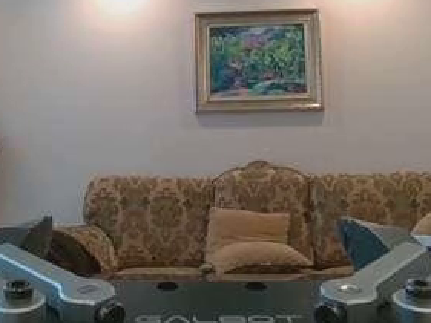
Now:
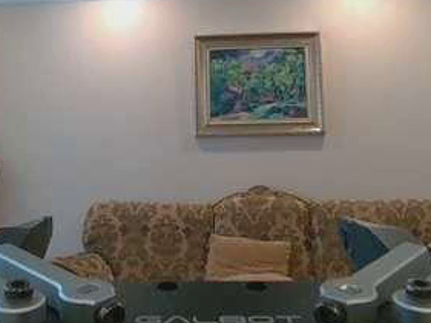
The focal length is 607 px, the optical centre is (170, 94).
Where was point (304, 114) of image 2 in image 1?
[303, 89]
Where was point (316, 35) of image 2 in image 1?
[315, 12]
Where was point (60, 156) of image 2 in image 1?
[61, 133]
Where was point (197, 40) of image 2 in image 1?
[196, 17]
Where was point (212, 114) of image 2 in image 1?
[212, 90]
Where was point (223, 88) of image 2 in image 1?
[222, 64]
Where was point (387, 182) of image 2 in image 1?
[385, 157]
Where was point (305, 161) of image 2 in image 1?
[305, 136]
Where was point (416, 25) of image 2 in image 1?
[414, 1]
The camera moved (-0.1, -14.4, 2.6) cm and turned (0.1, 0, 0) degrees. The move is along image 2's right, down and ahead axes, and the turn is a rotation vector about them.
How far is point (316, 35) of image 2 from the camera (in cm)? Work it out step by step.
In image 1: (315, 12)
Lens distortion: small
Without the rotation = (315, 12) rotated by (-0.1, 0, 0) degrees = (315, 13)
Disparity in y = 13 - 35 = -22 px
Pixels from centre = 13 - 94 = -81 px
Depth = (focal length × move down - pixels from centre × move ahead) / disparity = (607 × (-14.4) - (-81) × 2.6) / (-22) = (-8740.8 - (-210.6)) / (-22) = -8530.2 / (-22) = 387.7 cm
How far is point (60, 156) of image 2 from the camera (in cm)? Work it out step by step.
In image 1: (61, 133)
Lens distortion: small
Without the rotation = (61, 133) rotated by (-0.1, 0, 0) degrees = (61, 134)
Disparity in y = 134 - 156 = -22 px
Pixels from centre = 134 - 94 = 40 px
Depth = (focal length × move down - pixels from centre × move ahead) / disparity = (607 × (-14.4) - 40 × 2.6) / (-22) = (-8740.8 - 104) / (-22) = -8844.8 / (-22) = 402.0 cm
